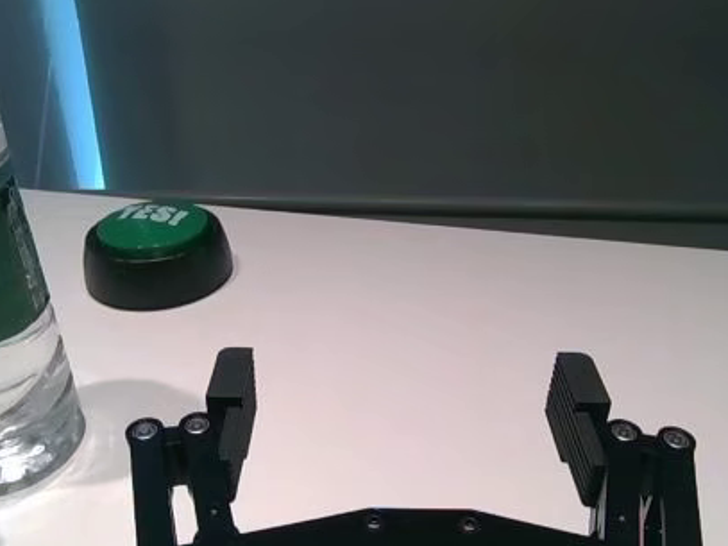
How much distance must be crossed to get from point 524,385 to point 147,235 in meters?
0.219

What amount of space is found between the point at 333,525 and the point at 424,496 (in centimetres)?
17.7

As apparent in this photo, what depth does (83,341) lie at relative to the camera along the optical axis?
0.369 meters

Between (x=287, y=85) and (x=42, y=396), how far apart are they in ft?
2.374

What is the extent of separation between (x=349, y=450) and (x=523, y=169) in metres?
0.699

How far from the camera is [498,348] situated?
1.195ft

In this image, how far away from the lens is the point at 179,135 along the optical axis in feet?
3.303

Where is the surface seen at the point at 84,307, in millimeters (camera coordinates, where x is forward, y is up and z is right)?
(398, -19, -158)

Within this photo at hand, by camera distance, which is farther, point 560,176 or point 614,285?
point 560,176

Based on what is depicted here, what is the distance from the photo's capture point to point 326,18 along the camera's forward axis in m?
0.885

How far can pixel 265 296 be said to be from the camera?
0.408 metres

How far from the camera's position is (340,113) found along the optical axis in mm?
942

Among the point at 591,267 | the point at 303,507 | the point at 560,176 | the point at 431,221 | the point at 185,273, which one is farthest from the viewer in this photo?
the point at 560,176

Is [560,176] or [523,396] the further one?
[560,176]

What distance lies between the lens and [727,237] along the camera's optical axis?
877mm

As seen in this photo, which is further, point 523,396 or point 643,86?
point 643,86

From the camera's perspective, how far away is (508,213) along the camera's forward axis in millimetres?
840

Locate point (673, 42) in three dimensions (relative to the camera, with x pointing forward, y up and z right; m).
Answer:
(0.823, 0.269, 0.360)

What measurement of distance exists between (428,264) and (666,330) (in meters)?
0.142

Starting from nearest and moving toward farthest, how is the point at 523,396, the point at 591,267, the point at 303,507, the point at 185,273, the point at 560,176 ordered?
the point at 303,507, the point at 523,396, the point at 185,273, the point at 591,267, the point at 560,176

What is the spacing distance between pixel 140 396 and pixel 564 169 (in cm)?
72.0

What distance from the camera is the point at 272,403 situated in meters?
0.327

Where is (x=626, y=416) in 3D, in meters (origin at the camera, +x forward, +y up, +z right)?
(0.319, -0.065, 0.119)
